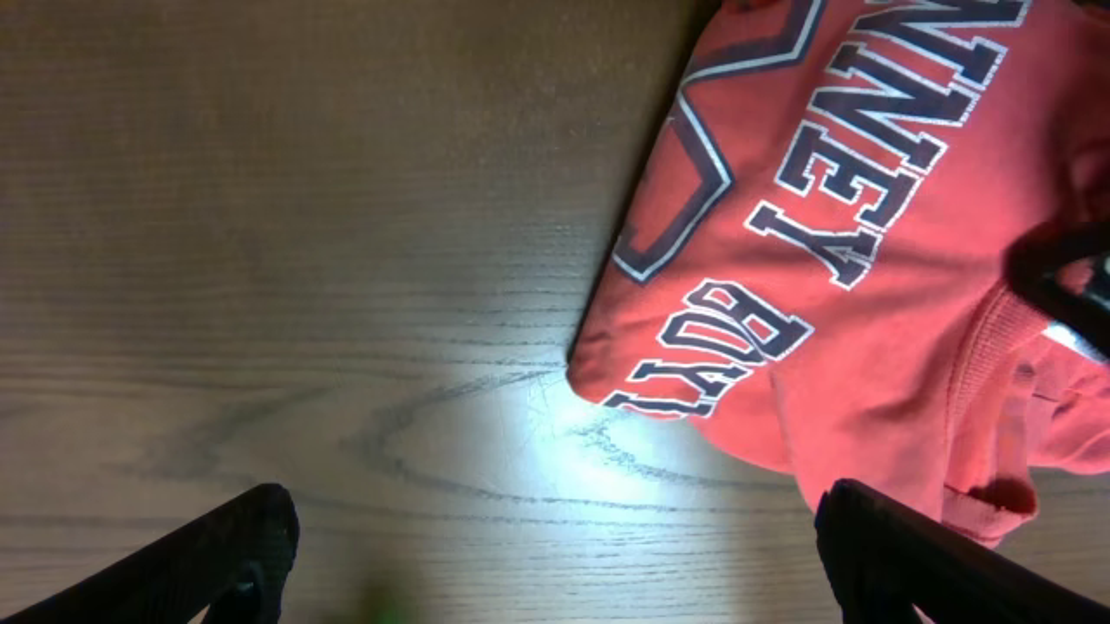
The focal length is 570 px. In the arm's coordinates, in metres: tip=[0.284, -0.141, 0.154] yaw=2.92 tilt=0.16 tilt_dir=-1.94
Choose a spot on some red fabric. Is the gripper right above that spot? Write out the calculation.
Red fabric: pixel (923, 399)
Spot straight below the gripper: (548, 281)
Gap right in the image ≈ 0.139 m
Gap up in the image ≈ -0.028 m
Image right, in the arm's axes = (cos(yaw), sin(yaw)) = (cos(2.92), sin(2.92)) = (-0.976, 0.220)
Image up, in the arm's axes = (-sin(yaw), cos(yaw)) = (-0.220, -0.976)
Move = gap right · image right + gap up · image up = 0.139 · (-0.976, 0.220) + (-0.028) · (-0.220, -0.976) = (-0.130, 0.058) m
Goal = tip + move = (0.284, -0.141) + (-0.130, 0.058) = (0.154, -0.083) m
Length of the move = √((-0.130)² + 0.058²) = 0.142 m
Lined up (within 0.02 m)? 0.142 ≥ 0.02, so no
